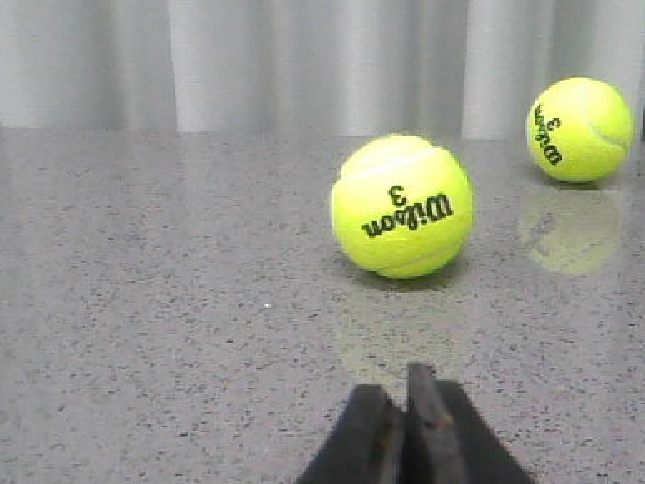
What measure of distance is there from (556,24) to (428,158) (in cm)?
31.7

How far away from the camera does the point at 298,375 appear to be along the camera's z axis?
32.1cm

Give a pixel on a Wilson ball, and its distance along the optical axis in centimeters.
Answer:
(401,207), 37.0 centimeters

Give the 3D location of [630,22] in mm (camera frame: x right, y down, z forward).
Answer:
(238, -170, 615)

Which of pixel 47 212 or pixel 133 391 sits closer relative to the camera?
pixel 133 391

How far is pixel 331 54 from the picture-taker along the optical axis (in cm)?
65.6

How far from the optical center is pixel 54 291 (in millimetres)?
405

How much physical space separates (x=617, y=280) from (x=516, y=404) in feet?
0.426

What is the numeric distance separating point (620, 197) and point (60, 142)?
438 mm

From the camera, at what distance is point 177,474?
266 mm

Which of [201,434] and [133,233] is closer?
[201,434]

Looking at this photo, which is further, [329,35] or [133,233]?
[329,35]

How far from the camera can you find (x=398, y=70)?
66.0 centimetres

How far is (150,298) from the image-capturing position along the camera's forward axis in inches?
15.45

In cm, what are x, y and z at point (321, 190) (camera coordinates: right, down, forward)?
(0.0, -3.4, 54.4)

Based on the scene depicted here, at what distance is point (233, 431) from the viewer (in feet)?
0.941

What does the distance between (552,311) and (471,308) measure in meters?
0.037

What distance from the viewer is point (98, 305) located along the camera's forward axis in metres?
0.389
